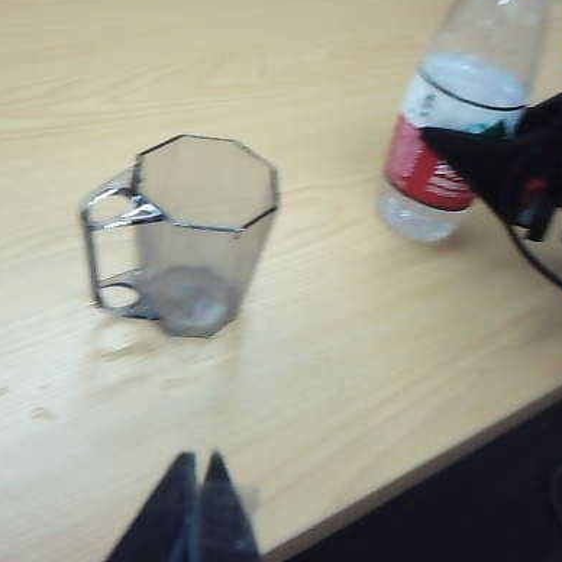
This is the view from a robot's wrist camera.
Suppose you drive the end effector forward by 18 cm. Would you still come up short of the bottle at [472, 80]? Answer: Yep.
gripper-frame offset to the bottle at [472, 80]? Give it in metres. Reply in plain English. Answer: The fingertips will meet the bottle at [472, 80] after a gripper-frame move of 0.135 m right, 0.045 m down and 0.334 m forward.
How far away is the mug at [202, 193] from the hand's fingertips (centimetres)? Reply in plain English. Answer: The separation between the fingertips and the mug at [202, 193] measures 30.5 cm.
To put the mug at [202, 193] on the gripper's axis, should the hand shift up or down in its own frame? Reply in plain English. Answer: In the tool frame, the vertical direction toward the mug at [202, 193] is down.
